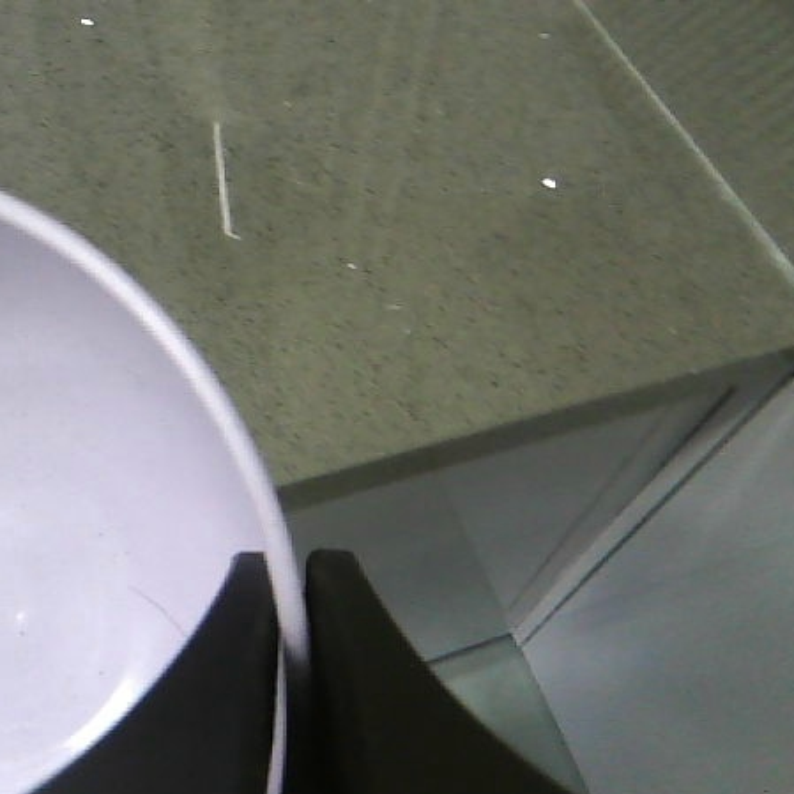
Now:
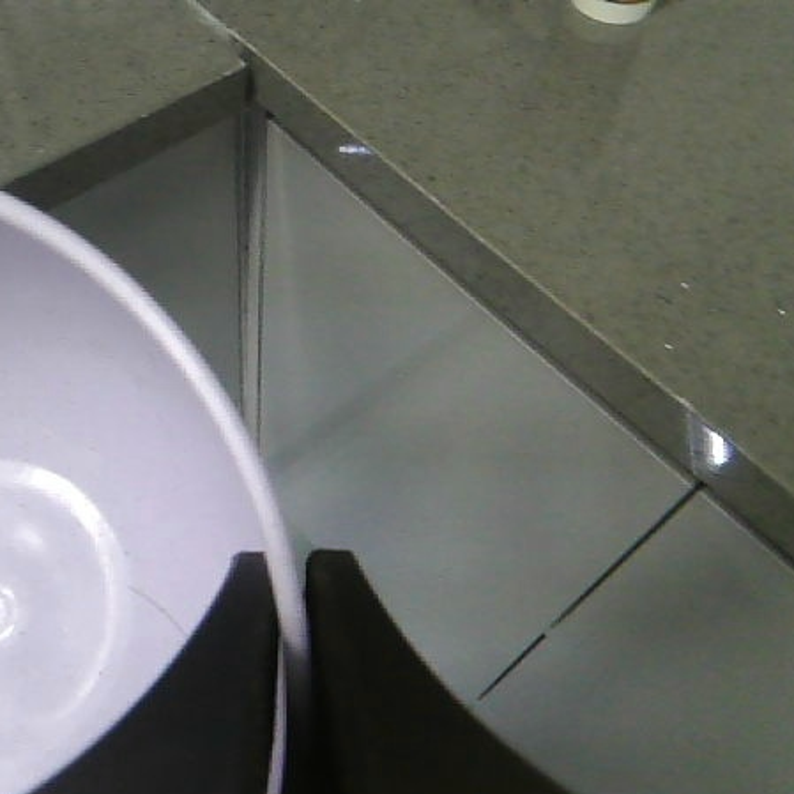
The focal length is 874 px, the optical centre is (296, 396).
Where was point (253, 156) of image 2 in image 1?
[754, 405]
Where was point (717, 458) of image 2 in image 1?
out of view
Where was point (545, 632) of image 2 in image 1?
out of view
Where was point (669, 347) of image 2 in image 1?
out of view
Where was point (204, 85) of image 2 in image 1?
[770, 352]
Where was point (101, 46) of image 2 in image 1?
[651, 267]
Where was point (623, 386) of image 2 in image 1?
out of view
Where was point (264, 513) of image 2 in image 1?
moved
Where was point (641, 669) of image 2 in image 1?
out of view
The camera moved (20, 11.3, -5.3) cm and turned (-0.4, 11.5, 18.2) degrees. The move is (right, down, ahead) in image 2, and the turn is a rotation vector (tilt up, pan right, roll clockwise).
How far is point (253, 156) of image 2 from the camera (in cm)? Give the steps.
Same point in image 1: (754, 405)
Lens distortion: small
Corrected for the turn = (754, 405) rotated by (0.4, -11.5, -18.2) degrees = (533, 292)
Shift in x = 533 - 253 = 280 px
Pixels from centre = 533 - 296 = 237 px
Depth = (focal length * move right - pixels from centre * move ahead) / shift = (874 * 20 - 237 * (-5.3)) / 280 = (17480 - (-1256.1)) / 280 = 18736.1 / 280 = 66.9 cm
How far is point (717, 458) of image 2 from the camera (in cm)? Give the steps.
Same point in image 1: out of view, so can't triangulate
Depth by eye ≈ 46.1 cm
